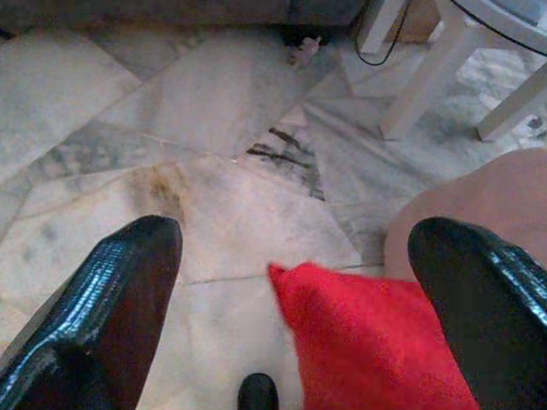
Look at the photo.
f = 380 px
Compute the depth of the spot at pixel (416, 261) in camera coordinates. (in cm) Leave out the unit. 10.2
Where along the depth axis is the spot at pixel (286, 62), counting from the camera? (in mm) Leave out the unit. 966
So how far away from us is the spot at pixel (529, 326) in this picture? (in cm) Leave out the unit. 6.2
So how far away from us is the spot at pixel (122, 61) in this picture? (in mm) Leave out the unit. 878
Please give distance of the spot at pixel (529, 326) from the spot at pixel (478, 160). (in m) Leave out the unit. 1.021
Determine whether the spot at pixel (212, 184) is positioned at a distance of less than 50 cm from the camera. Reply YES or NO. NO
